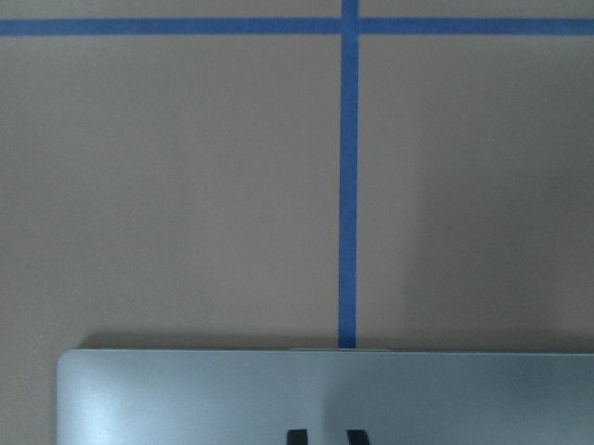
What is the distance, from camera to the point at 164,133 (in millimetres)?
241

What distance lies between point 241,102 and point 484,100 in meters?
0.134

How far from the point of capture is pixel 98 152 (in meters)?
0.242

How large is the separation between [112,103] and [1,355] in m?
0.155

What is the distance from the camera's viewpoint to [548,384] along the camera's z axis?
0.736 ft

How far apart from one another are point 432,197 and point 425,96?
0.183 feet

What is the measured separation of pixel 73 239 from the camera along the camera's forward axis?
241mm

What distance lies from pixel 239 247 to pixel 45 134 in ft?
0.418

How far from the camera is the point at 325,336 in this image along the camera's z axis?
23.6 cm

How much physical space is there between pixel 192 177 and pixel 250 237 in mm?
46

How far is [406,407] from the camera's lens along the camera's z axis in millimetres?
226

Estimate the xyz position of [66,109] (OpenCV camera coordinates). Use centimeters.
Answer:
(-13.0, -6.5, 24.3)

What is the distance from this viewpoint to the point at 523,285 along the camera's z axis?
23.4 centimetres

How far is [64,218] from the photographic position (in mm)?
242

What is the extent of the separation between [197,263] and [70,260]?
7.2cm

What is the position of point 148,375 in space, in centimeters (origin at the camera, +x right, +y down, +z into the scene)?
(-7.9, 8.1, 23.1)

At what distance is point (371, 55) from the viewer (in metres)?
0.239

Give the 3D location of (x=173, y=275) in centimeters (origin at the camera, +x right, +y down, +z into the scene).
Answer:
(-6.9, 2.8, 23.9)
